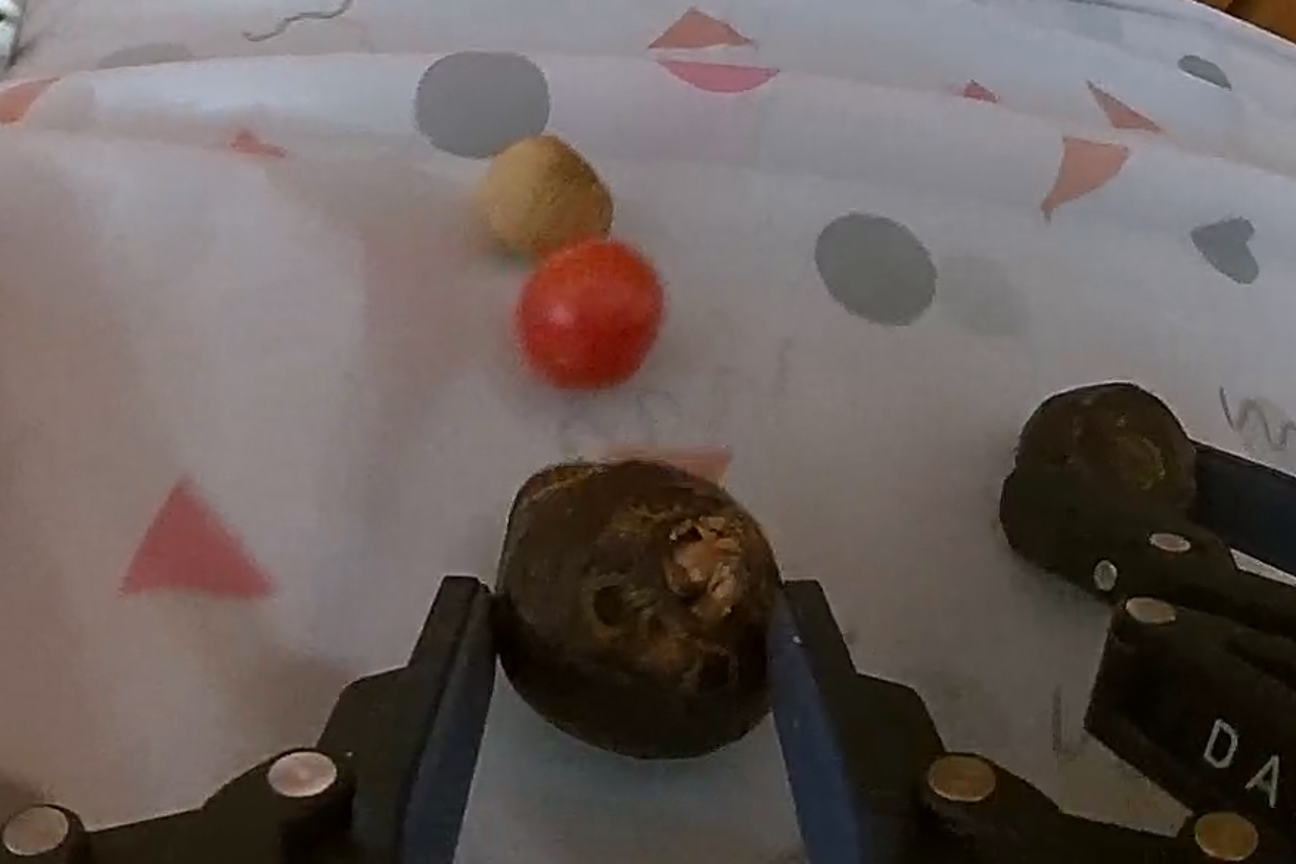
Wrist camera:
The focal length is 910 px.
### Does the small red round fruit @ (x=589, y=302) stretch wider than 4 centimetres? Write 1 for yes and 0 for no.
0

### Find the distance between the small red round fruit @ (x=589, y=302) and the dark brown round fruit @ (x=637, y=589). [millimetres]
58 millimetres.

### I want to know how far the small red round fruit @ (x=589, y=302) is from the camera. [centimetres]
15.4 centimetres.

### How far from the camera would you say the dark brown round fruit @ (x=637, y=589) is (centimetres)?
11.1 centimetres.

